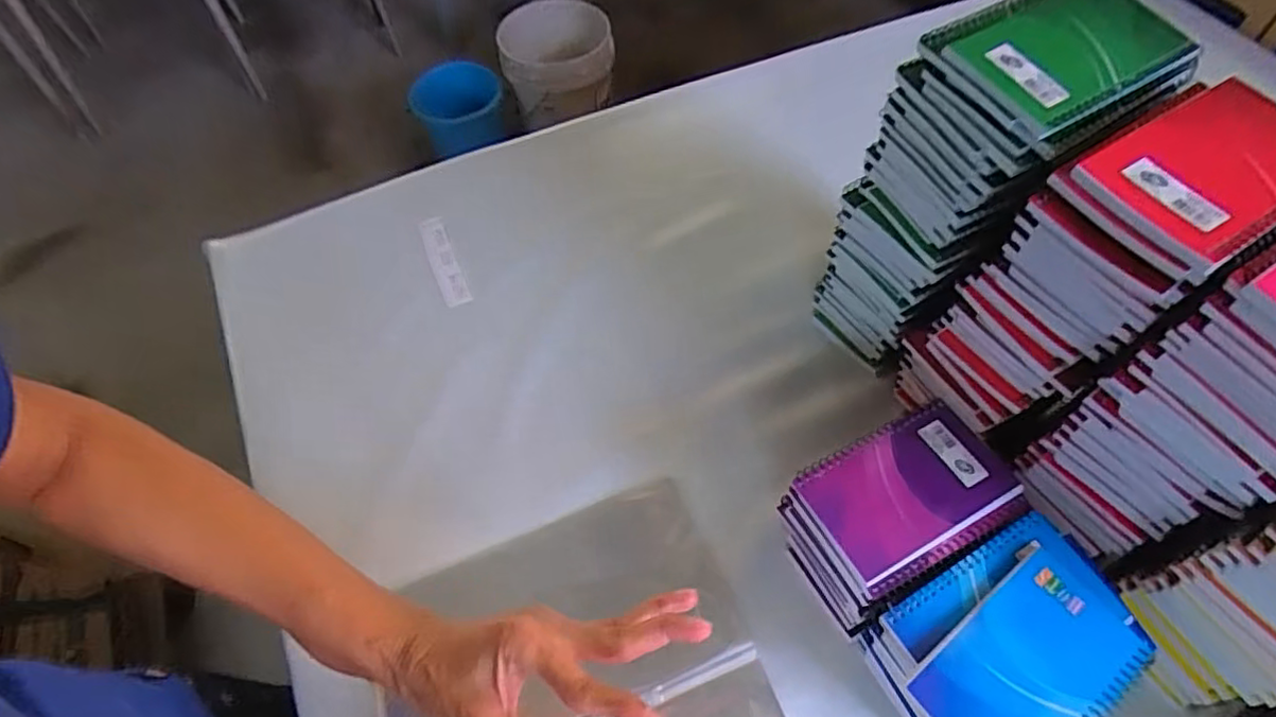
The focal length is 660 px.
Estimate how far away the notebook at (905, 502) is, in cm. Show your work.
Edge pixels: (828, 543), (979, 437)
Real size ≈ 12.2 cm
Apparent size = √((979 − 828)² + (543 − 437)²) = 184 px
Depth = focal length × real size ÷ apparent size = 660 × 12.2 ÷ 184 = 43.8 cm
